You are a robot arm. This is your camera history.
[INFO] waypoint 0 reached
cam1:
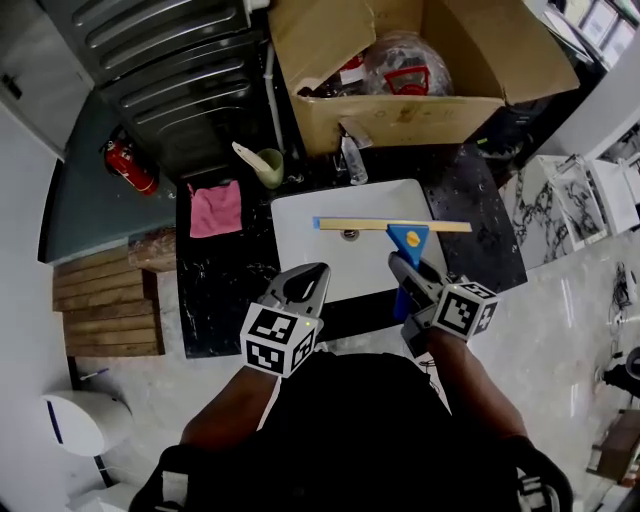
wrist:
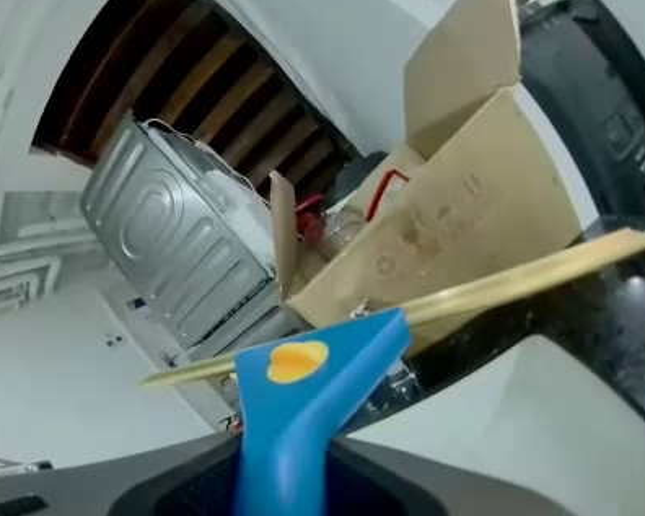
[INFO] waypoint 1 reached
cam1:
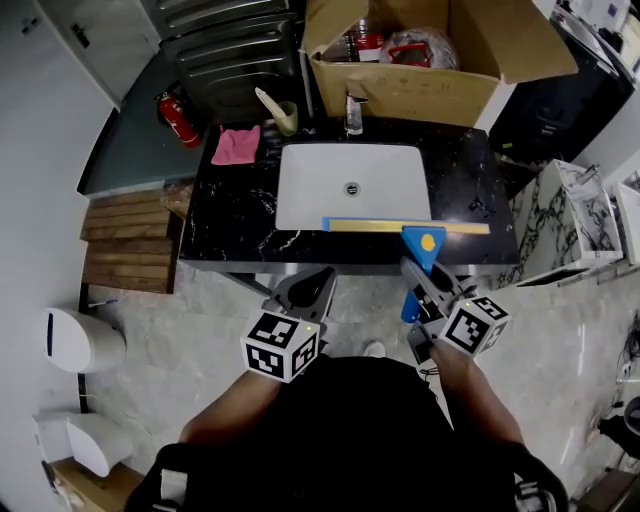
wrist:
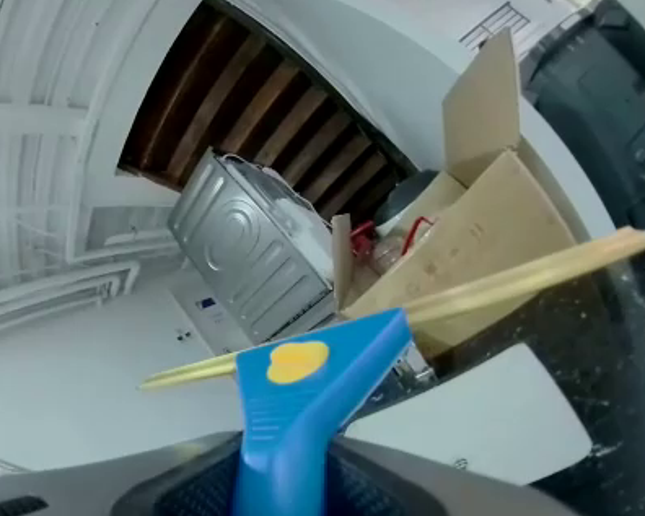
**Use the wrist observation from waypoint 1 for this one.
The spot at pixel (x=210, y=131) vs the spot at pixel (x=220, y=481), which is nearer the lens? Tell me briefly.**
The spot at pixel (x=220, y=481) is closer.

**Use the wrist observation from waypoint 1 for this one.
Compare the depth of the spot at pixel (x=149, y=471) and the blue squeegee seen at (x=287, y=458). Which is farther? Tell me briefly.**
That's the blue squeegee seen at (x=287, y=458).

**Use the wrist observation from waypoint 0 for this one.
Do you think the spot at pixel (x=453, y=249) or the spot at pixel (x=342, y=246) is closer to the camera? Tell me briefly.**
The spot at pixel (x=453, y=249) is closest.

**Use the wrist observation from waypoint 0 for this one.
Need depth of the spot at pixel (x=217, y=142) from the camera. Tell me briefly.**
Looks like 165 centimetres.

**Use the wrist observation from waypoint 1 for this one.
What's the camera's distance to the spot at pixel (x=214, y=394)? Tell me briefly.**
203 centimetres from the camera.

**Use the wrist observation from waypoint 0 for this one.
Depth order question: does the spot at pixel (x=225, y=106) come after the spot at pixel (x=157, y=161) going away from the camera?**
Yes.

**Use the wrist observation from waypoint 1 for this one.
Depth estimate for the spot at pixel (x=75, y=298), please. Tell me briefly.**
Roughly 152 centimetres from the viewpoint.

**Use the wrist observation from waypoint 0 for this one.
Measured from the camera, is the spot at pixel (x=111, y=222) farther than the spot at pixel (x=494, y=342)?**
Yes.

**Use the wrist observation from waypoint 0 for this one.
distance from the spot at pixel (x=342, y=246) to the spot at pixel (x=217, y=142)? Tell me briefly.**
Roughly 149 centimetres.

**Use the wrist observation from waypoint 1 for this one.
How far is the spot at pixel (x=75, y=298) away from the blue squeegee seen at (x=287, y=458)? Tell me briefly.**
Close to 263 centimetres.

